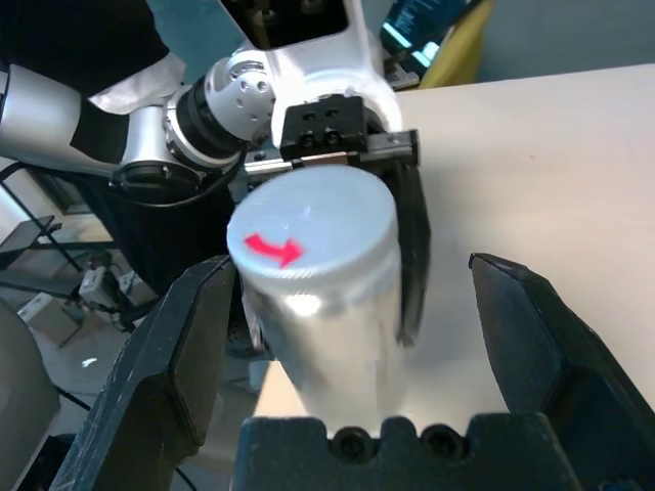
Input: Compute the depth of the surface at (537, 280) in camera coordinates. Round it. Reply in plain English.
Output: 10 centimetres or so.
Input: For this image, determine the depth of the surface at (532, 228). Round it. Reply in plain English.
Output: Around 38 centimetres.
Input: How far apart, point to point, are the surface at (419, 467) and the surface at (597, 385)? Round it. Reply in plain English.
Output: roughly 4 centimetres
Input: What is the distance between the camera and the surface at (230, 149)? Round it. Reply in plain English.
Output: It's 33 centimetres away.
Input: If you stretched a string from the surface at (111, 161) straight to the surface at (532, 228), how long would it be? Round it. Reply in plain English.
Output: About 38 centimetres apart.
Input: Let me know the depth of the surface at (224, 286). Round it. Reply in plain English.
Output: The camera is 11 centimetres from the surface at (224, 286).
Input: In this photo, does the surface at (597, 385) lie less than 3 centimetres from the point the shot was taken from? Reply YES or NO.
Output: NO
